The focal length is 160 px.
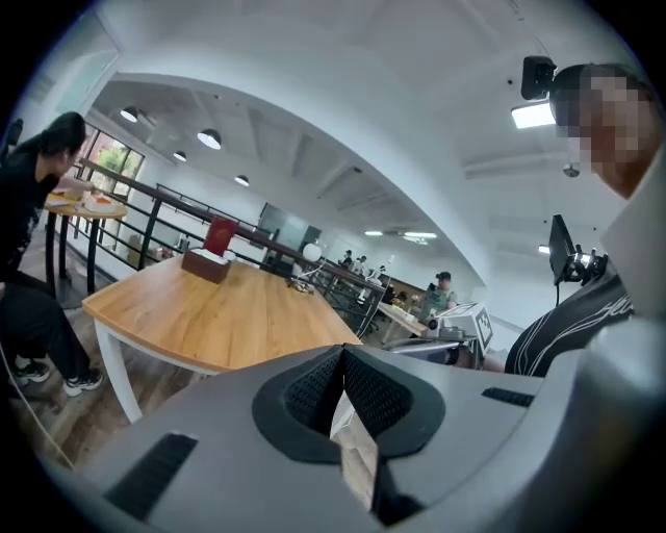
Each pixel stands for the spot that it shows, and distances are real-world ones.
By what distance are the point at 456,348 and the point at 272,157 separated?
6866mm

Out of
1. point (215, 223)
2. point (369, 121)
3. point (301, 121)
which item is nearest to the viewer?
point (215, 223)

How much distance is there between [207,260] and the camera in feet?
1.957

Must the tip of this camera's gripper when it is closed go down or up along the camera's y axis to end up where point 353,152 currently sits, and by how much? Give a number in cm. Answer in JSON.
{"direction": "up", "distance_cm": 124.0}

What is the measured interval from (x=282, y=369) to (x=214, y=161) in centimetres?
814.6

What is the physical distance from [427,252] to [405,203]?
13.383 ft

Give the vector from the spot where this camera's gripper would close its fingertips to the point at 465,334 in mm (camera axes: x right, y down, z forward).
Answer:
(174, 45, 67)

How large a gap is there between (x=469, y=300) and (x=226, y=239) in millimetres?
5277

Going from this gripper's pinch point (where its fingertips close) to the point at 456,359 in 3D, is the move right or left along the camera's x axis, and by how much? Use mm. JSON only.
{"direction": "right", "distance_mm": 160}

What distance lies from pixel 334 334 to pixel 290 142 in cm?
523.0

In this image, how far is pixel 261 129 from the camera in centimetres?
351.3

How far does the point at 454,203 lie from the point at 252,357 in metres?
3.125

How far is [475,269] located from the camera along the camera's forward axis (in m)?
2.710

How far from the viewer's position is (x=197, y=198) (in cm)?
498.2

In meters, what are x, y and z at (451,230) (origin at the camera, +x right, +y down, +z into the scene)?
(1.831, -0.570, 2.191)

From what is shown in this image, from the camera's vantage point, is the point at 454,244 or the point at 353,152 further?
the point at 454,244

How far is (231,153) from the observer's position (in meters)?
4.889

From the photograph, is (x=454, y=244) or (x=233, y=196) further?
(x=233, y=196)

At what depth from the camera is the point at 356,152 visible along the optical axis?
4.700ft

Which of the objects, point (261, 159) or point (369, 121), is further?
point (261, 159)

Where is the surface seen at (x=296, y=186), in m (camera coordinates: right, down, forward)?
(-1.780, -3.381, 6.190)

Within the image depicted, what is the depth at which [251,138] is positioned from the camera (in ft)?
12.670

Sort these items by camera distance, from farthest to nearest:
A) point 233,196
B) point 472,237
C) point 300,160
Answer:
point 233,196, point 300,160, point 472,237

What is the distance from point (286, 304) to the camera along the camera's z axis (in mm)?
829

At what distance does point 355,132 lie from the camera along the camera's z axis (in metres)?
1.405

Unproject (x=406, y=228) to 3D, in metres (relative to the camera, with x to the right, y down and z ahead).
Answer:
(2.451, -1.336, 5.281)

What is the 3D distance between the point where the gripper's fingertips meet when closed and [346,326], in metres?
0.861
